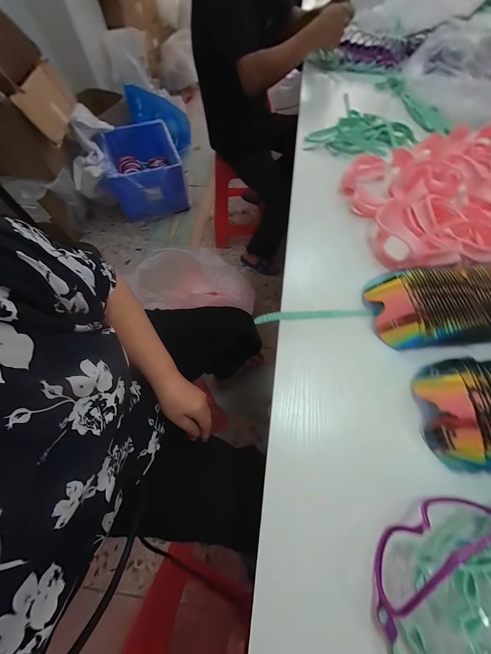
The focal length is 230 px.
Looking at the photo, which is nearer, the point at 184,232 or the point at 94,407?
the point at 94,407

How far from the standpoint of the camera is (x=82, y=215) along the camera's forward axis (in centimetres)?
134.9

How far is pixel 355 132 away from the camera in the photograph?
1.931ft

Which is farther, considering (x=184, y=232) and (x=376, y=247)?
(x=184, y=232)

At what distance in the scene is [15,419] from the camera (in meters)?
0.178

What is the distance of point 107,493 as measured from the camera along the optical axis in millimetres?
259

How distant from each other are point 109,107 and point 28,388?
2356 mm

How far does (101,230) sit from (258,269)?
994 mm

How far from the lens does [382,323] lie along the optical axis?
367 mm

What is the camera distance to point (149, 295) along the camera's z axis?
2.089 feet

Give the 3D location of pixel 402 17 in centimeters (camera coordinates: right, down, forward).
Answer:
(68.0, -134.0, 99.6)

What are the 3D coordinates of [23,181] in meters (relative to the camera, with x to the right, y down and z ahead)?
(-1.092, -0.715, 1.131)

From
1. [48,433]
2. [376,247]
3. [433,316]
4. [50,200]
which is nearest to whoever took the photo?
[48,433]

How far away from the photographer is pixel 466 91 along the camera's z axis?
0.675 meters

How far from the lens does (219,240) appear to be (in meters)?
1.555

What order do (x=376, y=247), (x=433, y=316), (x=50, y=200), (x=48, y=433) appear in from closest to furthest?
(x=48, y=433), (x=433, y=316), (x=376, y=247), (x=50, y=200)

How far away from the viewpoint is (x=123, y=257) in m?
1.364

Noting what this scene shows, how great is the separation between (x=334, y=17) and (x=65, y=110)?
120.3 cm

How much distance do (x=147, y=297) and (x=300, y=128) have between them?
1.993 feet

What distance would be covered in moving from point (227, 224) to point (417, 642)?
163.4 centimetres

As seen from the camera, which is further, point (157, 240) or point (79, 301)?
point (157, 240)

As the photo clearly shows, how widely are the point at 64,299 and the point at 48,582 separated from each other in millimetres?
241

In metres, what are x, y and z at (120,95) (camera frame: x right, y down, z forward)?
(-0.859, -1.597, 1.585)
